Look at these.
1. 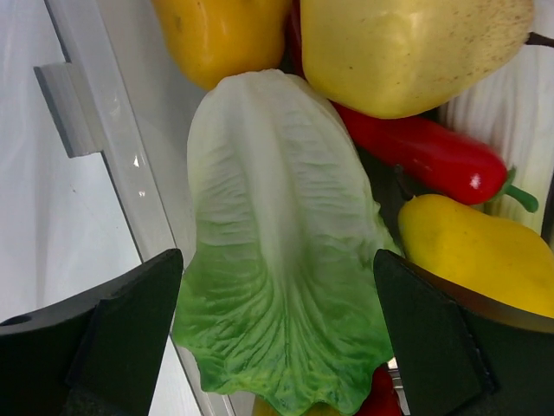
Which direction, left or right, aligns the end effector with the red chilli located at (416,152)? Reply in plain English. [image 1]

For the red chilli located at (416,152), it's right.

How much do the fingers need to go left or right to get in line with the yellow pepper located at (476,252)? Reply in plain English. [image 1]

Maybe 90mm to the right.

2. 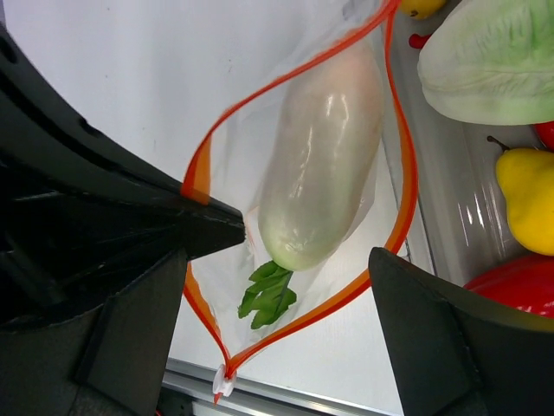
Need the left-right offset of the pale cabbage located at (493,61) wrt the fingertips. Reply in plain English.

It's 129mm to the right.

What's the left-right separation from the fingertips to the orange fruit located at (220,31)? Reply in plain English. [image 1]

Around 23mm to the left.

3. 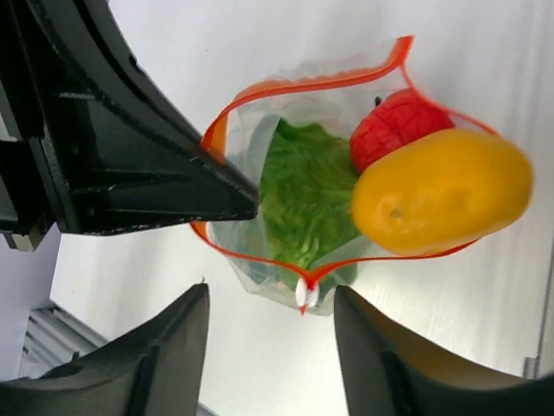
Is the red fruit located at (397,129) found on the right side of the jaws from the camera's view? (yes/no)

yes

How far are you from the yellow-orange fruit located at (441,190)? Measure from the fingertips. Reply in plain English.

It's 93mm.

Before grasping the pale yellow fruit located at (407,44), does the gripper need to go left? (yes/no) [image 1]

no

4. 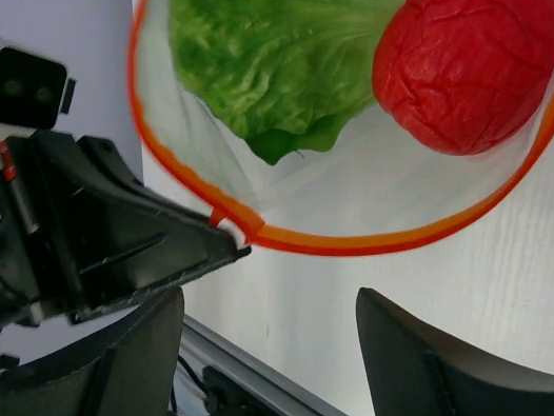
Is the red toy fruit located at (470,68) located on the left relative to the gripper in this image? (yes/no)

no

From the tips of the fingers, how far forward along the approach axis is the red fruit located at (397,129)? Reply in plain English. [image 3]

124mm in the pointing direction.

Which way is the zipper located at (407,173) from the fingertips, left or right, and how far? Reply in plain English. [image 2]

Probably 125mm to the right.

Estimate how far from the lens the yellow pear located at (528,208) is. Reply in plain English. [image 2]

That's 240mm.

